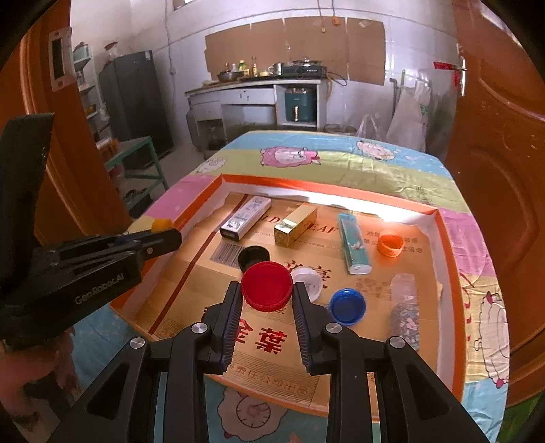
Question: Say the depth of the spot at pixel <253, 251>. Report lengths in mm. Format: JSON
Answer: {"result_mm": 199}

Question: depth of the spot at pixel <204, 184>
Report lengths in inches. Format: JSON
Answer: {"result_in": 13.3}

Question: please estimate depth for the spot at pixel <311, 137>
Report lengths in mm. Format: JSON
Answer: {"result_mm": 471}

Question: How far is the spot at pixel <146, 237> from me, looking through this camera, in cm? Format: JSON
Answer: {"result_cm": 13.7}

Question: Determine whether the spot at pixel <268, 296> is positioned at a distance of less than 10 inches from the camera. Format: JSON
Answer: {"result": true}

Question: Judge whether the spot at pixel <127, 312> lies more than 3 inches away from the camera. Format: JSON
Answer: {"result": true}

